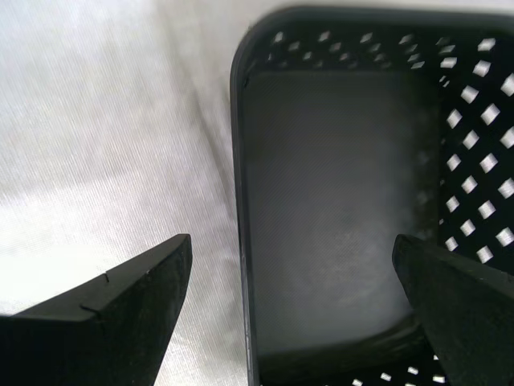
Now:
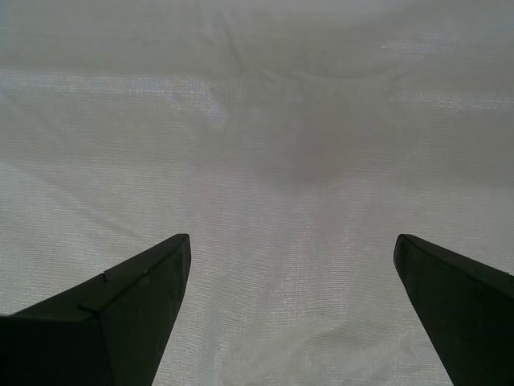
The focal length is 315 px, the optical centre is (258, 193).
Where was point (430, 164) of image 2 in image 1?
out of view
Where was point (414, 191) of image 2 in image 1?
out of view
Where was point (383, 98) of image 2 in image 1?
out of view
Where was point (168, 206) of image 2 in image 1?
out of view
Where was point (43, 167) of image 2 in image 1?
out of view
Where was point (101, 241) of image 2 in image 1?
out of view
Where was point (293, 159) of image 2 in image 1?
out of view
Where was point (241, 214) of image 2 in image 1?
out of view
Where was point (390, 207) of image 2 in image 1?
out of view
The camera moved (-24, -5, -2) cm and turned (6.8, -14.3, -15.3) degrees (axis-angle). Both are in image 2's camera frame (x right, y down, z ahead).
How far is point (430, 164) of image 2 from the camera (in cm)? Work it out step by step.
In image 1: out of view, so can't triangulate
Estimated depth ~ 20.3 cm
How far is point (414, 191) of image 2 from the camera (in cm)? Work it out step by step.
In image 1: out of view, so can't triangulate
Estimated depth ~ 20.3 cm
